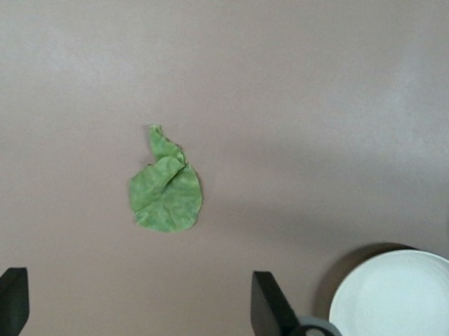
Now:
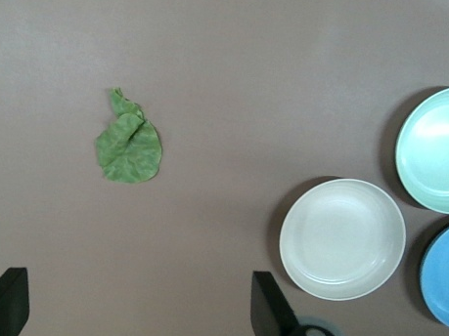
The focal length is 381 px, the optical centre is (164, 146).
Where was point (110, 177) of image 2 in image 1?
[142, 223]
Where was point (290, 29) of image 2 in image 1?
[361, 72]
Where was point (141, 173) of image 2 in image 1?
[177, 222]
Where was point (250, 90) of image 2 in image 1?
[309, 138]
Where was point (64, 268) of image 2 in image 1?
[83, 316]
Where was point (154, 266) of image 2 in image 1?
[182, 324]
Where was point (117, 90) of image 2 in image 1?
[158, 128]
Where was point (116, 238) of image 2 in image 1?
[143, 290]
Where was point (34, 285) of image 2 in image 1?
[50, 332]
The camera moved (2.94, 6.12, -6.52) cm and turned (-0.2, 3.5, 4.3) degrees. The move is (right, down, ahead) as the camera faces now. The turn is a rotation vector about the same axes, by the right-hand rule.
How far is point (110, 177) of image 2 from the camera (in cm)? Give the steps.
Match in image 1: (142, 223)
Lens distortion: small
Corrected for the turn = (142, 223) rotated by (0.2, -3.5, -4.3) degrees = (124, 224)
Parallax in y = 224 − 177 = 47 px
Pixels from centre = 224 − 146 = 78 px
Depth = (focal length × move down − pixels from centre × move ahead) / parallax = (381 × 6.12 − 78 × (-6.52)) / 47 = (2331.72 − (-508.56)) / 47 = 2840.28 / 47 = 60.4 cm
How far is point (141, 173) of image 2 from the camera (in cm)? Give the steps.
Match in image 1: (177, 222)
Lens distortion: small
Corrected for the turn = (177, 222) rotated by (0.2, -3.5, -4.3) degrees = (159, 220)
Parallax in y = 220 − 173 = 47 px
Pixels from centre = 220 − 146 = 74 px
Depth = (focal length × move down − pixels from centre × move ahead) / parallax = (381 × 6.12 − 74 × (-6.52)) / 47 = (2331.72 − (-482.48)) / 47 = 2814.2 / 47 = 59.9 cm
